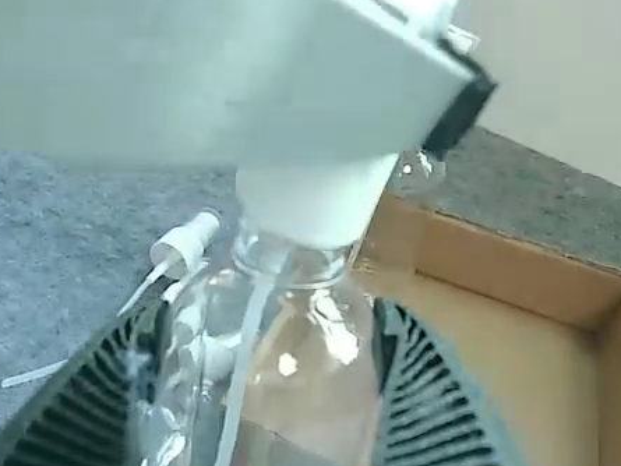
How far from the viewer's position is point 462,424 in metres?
0.09

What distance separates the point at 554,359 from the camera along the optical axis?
31.9 centimetres

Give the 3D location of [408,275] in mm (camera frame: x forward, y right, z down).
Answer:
(345, 53, 23)

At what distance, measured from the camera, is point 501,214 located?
40.8 centimetres

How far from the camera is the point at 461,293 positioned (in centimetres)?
34.3

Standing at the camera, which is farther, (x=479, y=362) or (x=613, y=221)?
(x=613, y=221)

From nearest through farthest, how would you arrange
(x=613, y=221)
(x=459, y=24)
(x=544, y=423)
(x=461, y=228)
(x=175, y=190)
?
(x=544, y=423) → (x=461, y=228) → (x=175, y=190) → (x=613, y=221) → (x=459, y=24)

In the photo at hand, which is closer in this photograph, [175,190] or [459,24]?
[175,190]

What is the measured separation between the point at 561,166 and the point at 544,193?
0.04m

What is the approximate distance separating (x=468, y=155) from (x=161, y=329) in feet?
1.25

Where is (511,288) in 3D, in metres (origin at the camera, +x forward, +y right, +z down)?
(0.335, 0.104, 0.028)

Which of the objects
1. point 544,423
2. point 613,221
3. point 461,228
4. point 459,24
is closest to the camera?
point 544,423

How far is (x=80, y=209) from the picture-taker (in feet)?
1.15

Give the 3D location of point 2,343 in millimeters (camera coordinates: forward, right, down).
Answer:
(277, -136, 49)

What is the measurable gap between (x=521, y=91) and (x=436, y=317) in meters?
0.22

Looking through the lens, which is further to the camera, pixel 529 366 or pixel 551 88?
pixel 551 88

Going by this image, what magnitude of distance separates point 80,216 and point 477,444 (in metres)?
0.30

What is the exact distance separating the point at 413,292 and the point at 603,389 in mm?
97

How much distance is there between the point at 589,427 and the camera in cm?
29.1

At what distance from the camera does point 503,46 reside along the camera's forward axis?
1.496 feet

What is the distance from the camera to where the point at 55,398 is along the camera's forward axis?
0.09 meters

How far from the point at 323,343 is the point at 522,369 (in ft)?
0.74

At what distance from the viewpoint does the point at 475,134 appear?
1.587 feet
